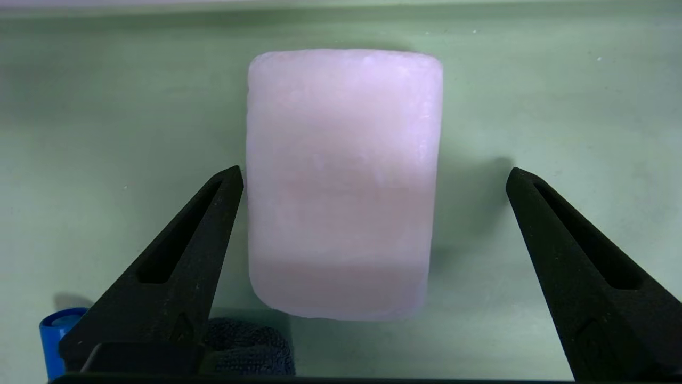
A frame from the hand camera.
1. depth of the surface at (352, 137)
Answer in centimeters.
About 10.4 centimeters
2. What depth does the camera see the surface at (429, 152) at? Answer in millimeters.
About 105 millimeters
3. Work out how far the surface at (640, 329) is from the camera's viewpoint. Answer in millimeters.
About 63 millimeters
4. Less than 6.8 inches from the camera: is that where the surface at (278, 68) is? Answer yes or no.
Yes
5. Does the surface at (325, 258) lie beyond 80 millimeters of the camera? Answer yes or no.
Yes
